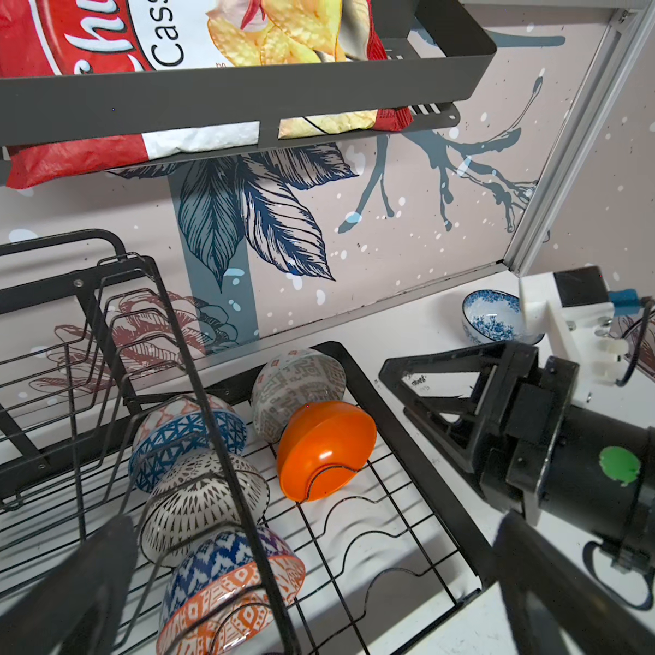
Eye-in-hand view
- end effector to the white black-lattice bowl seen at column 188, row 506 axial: 15 centimeters
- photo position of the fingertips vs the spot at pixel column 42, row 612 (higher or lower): higher
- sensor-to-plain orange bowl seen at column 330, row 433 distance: 38 centimeters
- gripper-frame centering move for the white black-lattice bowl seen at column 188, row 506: left by 10 centimeters, down by 18 centimeters
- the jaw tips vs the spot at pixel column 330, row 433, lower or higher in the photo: lower
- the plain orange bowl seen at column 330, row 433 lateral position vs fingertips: right by 2 centimeters
